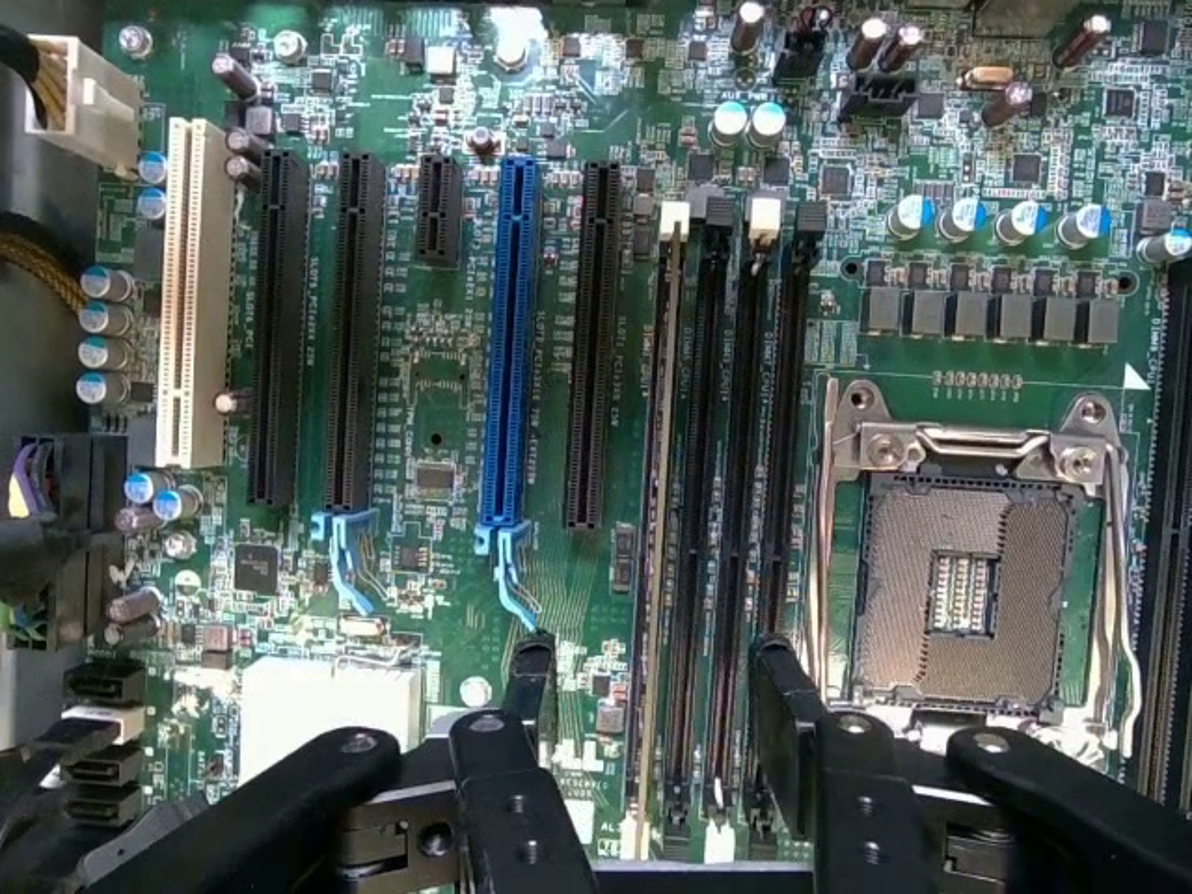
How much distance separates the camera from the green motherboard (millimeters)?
184 mm

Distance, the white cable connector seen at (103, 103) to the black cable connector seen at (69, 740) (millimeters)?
157 mm

